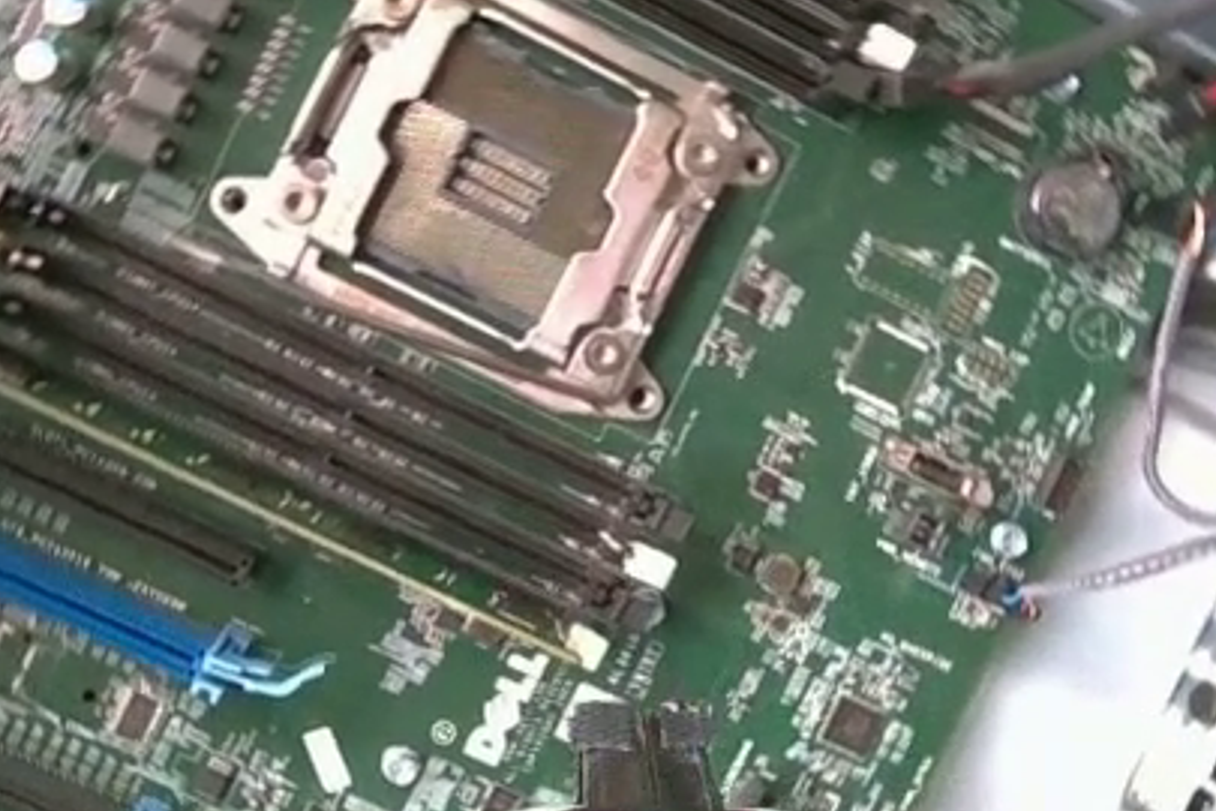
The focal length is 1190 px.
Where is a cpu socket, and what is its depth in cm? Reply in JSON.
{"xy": [499, 178], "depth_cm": 24.8}
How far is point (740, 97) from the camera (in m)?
0.252
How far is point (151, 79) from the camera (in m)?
0.236
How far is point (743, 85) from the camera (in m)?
0.253
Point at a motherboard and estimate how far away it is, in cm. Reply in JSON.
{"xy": [352, 283], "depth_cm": 24.6}
